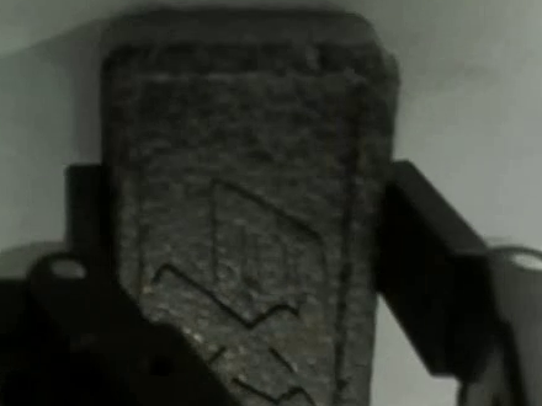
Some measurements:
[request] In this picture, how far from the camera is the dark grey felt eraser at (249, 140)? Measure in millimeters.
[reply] Roughly 153 millimetres from the viewpoint.
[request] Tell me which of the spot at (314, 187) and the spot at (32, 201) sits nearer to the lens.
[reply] Closer: the spot at (314, 187)
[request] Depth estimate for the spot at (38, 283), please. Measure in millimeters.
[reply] Approximately 118 millimetres.
